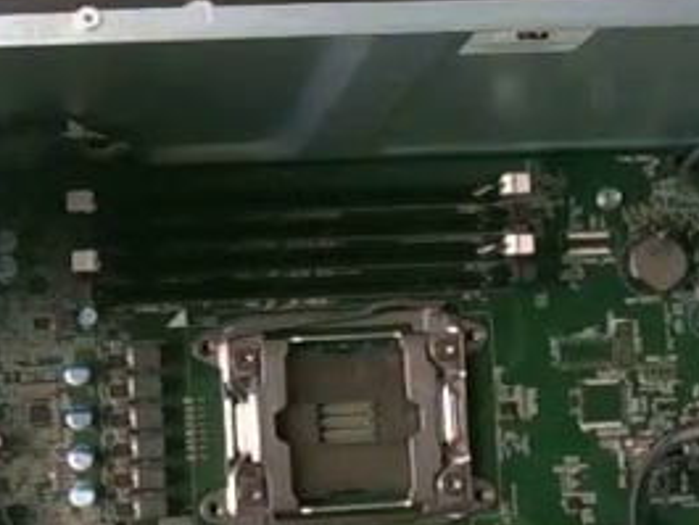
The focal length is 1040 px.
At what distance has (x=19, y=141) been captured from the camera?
31.4cm

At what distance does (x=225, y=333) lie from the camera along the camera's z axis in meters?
0.356

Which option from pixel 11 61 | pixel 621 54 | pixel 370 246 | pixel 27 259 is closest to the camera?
pixel 11 61

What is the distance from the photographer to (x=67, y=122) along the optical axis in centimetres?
30.4

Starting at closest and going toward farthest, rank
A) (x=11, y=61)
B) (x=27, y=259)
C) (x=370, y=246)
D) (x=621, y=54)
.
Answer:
(x=11, y=61) < (x=621, y=54) < (x=27, y=259) < (x=370, y=246)

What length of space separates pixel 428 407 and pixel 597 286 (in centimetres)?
7.6

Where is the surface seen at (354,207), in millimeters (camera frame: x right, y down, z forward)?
(1, -19, 373)

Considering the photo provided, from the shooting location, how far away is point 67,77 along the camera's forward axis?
264mm

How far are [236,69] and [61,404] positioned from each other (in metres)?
0.137

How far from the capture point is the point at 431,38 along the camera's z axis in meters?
0.268

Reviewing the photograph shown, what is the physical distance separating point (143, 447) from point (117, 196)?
0.086 m

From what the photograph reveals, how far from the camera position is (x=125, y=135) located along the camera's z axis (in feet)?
1.082

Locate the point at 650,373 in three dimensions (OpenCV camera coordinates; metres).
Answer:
(0.104, 0.040, 0.389)

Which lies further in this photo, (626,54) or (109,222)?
(109,222)

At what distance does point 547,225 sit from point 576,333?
0.040 meters

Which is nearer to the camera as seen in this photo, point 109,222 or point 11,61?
point 11,61

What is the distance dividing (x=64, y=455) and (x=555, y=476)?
0.172 m

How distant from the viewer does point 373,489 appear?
0.359m

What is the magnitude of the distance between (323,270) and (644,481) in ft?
0.429

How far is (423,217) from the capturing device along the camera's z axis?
1.237 feet

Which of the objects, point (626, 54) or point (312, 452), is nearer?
point (626, 54)

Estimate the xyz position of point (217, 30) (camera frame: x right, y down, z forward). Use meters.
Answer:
(-0.028, -0.048, 0.222)

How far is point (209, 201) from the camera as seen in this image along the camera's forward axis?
36.4cm
